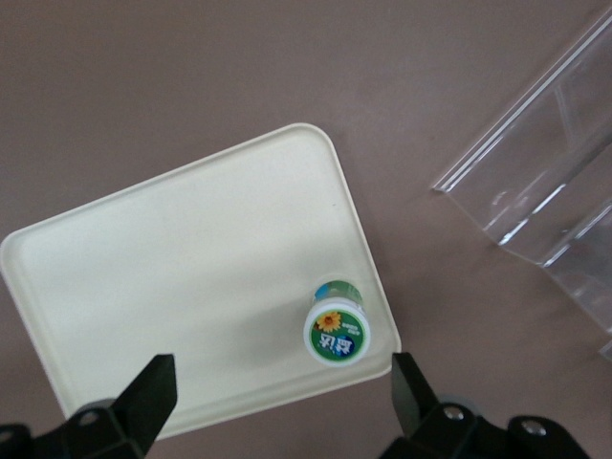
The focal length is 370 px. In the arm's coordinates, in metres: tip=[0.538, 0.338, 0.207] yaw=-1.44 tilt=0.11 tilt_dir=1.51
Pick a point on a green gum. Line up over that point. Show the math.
Green gum: pixel (337, 331)
Going straight down, the gripper lands at: (324, 259)
Gap right in the image ≈ 0.015 m
Gap up in the image ≈ -0.044 m
Image right, in the arm's axes = (cos(yaw), sin(yaw)) = (cos(-1.44), sin(-1.44)) = (0.130, -0.991)
Image up, in the arm's axes = (-sin(yaw), cos(yaw)) = (0.991, 0.130)
Move = gap right × image right + gap up × image up = 0.015 × (0.130, -0.991) + (-0.044) × (0.991, 0.130) = (-0.042, -0.021) m
Goal = tip + move = (0.538, 0.338) + (-0.042, -0.021) = (0.496, 0.317) m
Length of the move = √((-0.042)² + (-0.021)²) = 0.047 m
Lined up already (within 0.02 m)? 0.047 ≥ 0.02, so no
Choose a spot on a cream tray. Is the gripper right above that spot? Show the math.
Cream tray: pixel (192, 277)
Going straight down, the gripper lands at: (324, 259)
Gap right in the image ≈ -0.139 m
Gap up in the image ≈ -0.019 m
Image right, in the arm's axes = (cos(yaw), sin(yaw)) = (cos(-1.44), sin(-1.44)) = (0.130, -0.991)
Image up, in the arm's axes = (-sin(yaw), cos(yaw)) = (0.991, 0.130)
Move = gap right × image right + gap up × image up = -0.139 × (0.130, -0.991) + (-0.019) × (0.991, 0.130) = (-0.037, 0.135) m
Goal = tip + move = (0.538, 0.338) + (-0.037, 0.135) = (0.501, 0.473) m
Length of the move = √((-0.037)² + 0.135²) = 0.140 m
Lined up (within 0.02 m)? 0.140 ≥ 0.02, so no
